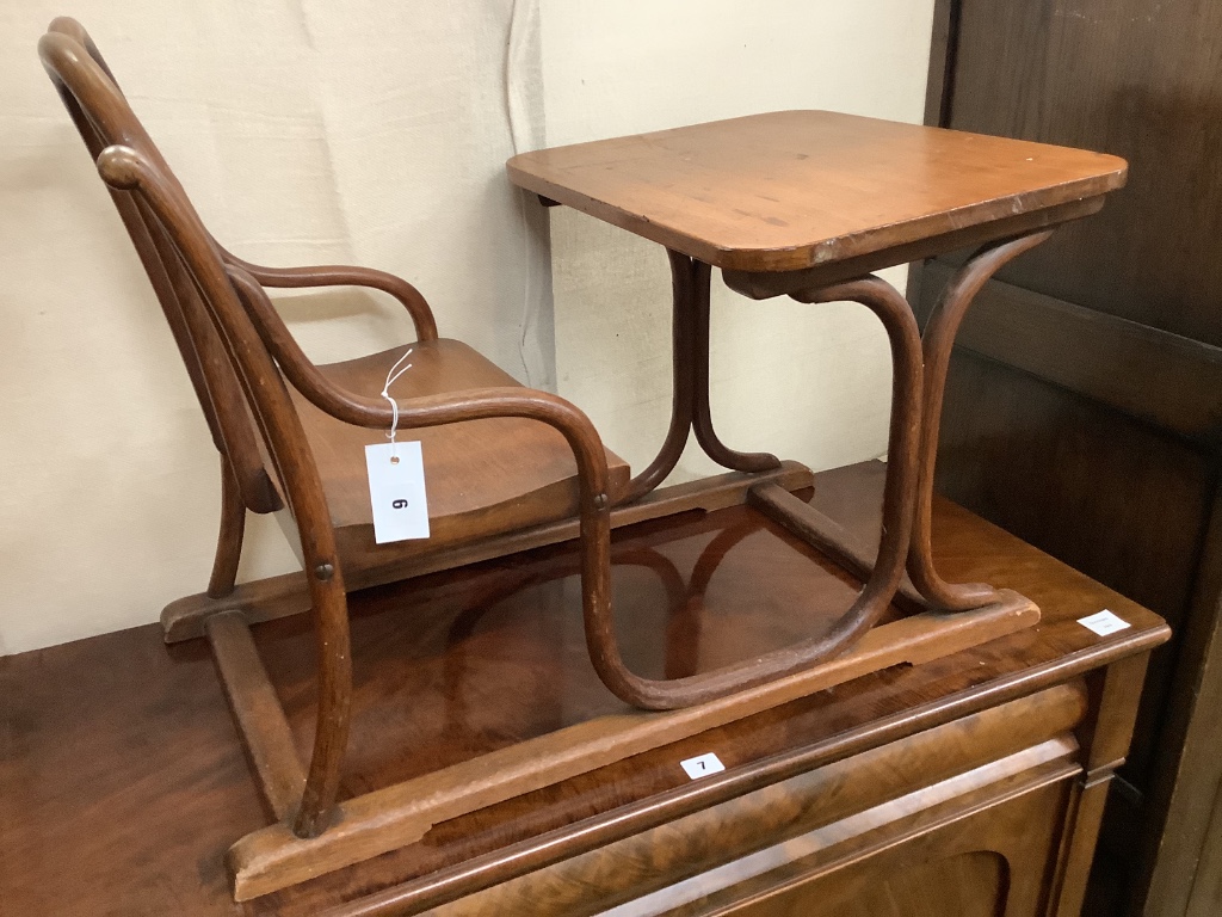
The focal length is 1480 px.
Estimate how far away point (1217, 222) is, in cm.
122.6
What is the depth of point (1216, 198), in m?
1.223
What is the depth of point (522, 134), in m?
1.331
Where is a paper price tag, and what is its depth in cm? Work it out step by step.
Position in the image: (397, 492)
Edge pixels: (392, 443), (402, 541)
Apparent span = sqrt((402 - 392)^2 + (541 - 443)^2) = 99 px
Physical span ≈ 6.6 cm
Depth = focal length * physical span / apparent span = 1480 * 6.6 / 99 = 98.7 cm
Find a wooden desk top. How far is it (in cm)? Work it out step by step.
Position in the image: (809, 185)
Edge pixels: (520, 185), (1122, 180)
Apparent span = sqrt((1122 - 520)^2 + (185 - 180)^2) = 602 px
Physical span ≈ 44.4 cm
Depth = focal length * physical span / apparent span = 1480 * 44.4 / 602 = 109.2 cm
